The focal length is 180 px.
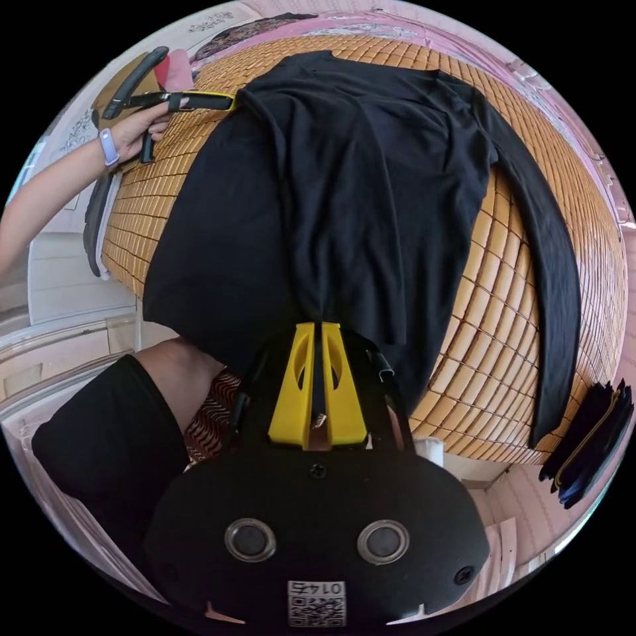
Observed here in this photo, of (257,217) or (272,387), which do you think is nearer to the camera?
(272,387)

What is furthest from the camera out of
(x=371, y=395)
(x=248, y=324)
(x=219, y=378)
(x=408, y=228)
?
(x=219, y=378)

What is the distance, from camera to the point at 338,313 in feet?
0.560

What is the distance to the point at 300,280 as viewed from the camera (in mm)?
170

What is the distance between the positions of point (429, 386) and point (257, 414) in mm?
182

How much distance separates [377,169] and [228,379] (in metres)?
0.511

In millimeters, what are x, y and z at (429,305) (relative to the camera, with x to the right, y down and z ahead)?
(102, -17, 152)

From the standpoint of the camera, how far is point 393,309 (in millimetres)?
158

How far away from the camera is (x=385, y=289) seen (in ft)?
0.515

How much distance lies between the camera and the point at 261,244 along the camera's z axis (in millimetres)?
177

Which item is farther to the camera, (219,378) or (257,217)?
(219,378)

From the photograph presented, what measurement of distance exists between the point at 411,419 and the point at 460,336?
10.8 centimetres

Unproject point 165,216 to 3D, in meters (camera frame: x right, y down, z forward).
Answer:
(-0.239, -0.168, 0.202)

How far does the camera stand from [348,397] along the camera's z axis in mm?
71

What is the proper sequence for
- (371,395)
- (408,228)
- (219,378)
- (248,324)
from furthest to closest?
(219,378) > (248,324) > (408,228) > (371,395)

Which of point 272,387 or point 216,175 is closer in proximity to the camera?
point 272,387

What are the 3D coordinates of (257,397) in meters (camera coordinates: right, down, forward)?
(-0.025, 0.030, 0.071)

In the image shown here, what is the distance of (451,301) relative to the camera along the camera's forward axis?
0.148 meters

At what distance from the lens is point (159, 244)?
7.69 inches

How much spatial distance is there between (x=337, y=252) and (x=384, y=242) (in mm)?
44

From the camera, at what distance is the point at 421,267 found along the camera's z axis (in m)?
0.149

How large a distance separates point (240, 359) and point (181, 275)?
5.28 inches

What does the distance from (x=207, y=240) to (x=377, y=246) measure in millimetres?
191
